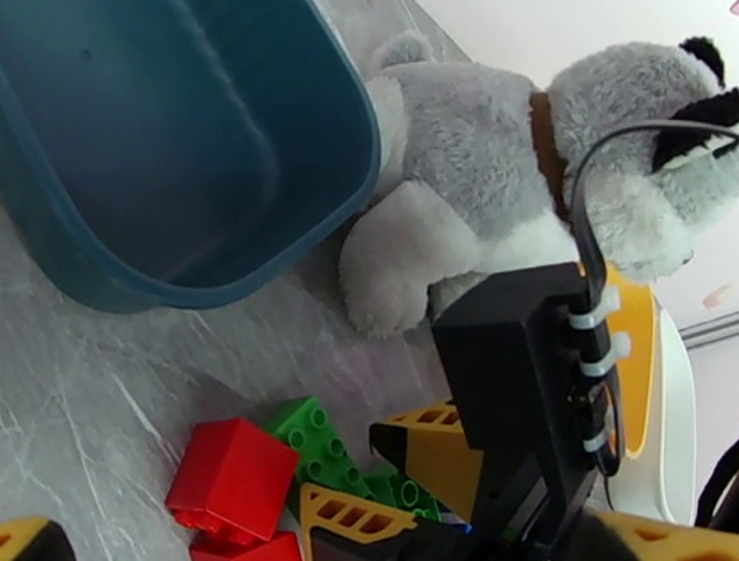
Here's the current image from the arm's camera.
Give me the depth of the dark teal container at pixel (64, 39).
I'd estimate 21.8 centimetres.
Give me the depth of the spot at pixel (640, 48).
I'd estimate 23.7 centimetres.
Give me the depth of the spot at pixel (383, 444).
I'd estimate 26.3 centimetres.
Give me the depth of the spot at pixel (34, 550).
I'd estimate 7.5 centimetres.
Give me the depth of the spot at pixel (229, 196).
I'd estimate 26.8 centimetres.
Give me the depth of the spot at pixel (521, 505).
I'd estimate 18.5 centimetres.
